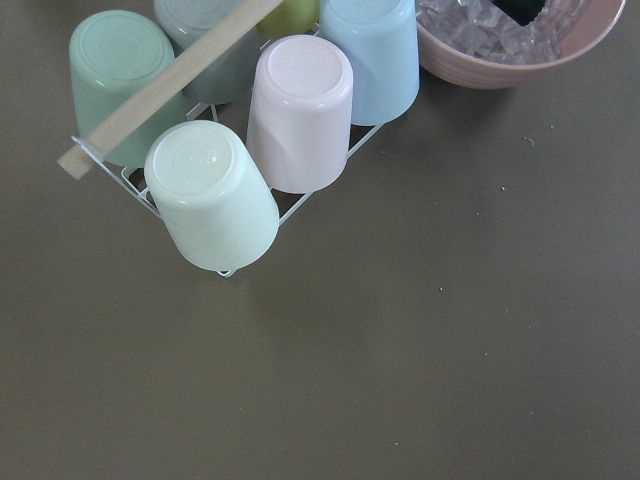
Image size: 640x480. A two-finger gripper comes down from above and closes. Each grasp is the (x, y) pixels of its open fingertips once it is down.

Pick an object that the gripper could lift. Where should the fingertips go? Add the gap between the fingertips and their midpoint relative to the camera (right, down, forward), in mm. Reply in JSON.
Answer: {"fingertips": [[152, 234], [272, 162]], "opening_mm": 83, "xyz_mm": [-64, -27, 278]}

